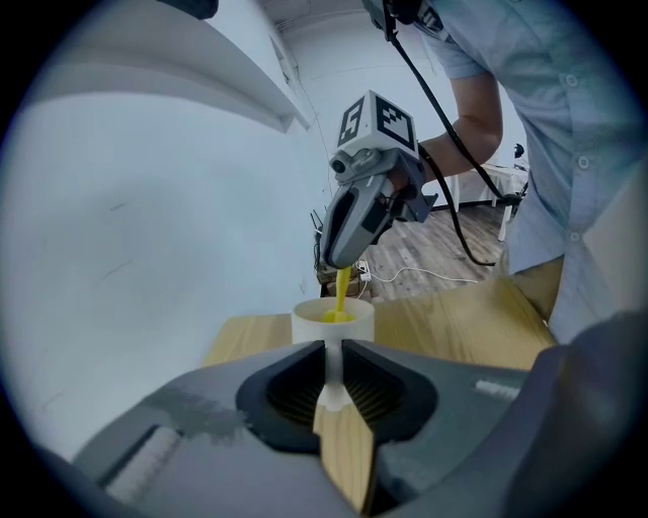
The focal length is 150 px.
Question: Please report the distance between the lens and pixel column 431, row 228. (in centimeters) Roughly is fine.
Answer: It's about 206 cm away.

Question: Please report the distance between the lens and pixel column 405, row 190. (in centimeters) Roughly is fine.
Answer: It's about 16 cm away.

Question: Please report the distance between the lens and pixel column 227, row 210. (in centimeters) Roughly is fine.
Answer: It's about 40 cm away.

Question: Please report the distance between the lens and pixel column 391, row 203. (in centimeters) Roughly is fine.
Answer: It's about 15 cm away.

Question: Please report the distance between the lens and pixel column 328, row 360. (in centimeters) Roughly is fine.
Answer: It's about 10 cm away.

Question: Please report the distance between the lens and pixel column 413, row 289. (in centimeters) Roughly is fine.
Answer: It's about 133 cm away.

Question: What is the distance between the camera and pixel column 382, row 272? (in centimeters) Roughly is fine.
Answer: Depth: 162 cm.

